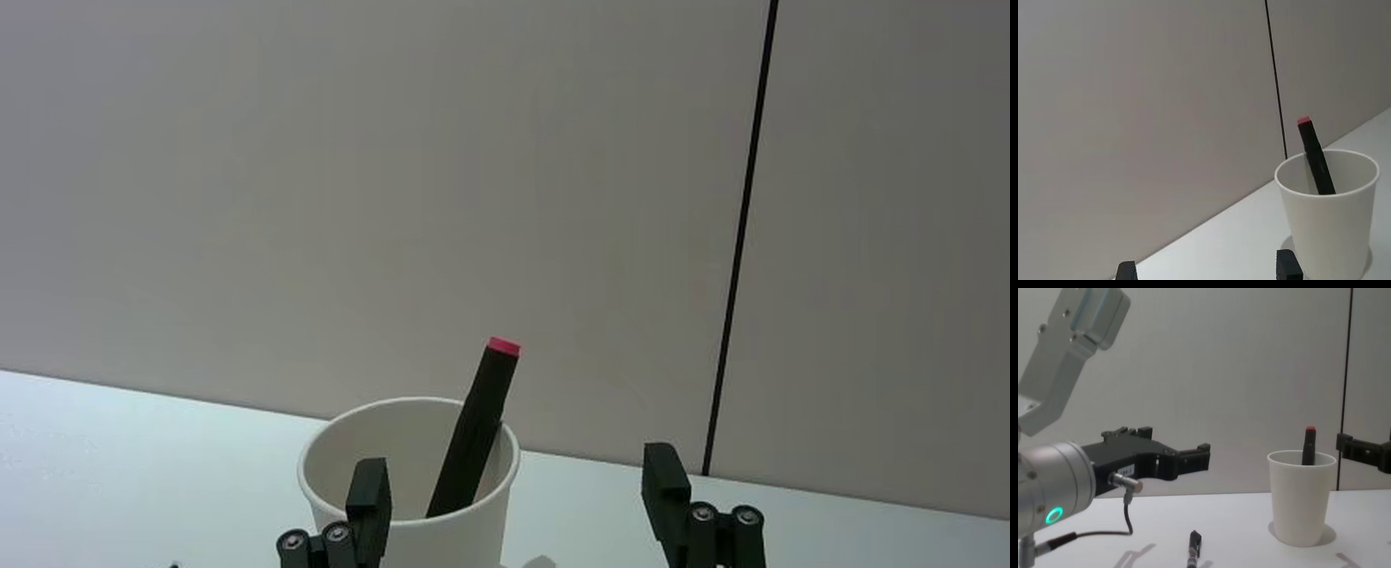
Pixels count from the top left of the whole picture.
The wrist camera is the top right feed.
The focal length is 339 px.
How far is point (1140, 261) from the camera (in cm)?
42.7
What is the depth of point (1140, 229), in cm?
41.7
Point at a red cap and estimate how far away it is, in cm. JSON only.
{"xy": [1304, 120], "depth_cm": 34.3}
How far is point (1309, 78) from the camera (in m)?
0.549
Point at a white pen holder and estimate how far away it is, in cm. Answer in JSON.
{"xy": [1329, 224], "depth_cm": 28.7}
